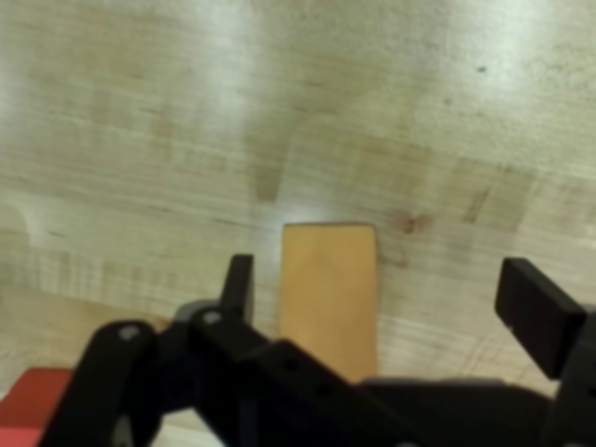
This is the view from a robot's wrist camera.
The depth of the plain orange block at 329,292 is 6.5 inches.
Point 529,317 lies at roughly 5.6 inches from the camera.
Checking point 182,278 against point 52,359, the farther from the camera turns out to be point 52,359.
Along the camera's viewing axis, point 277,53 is 6.0 inches out.
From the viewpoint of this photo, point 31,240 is 7.9 inches away.
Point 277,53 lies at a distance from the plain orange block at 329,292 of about 3.3 inches.
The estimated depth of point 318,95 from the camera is 6.2 inches.
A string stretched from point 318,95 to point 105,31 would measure 3.0 inches.
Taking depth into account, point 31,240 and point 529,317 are 7.9 inches apart.
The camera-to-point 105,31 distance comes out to 6.1 inches.
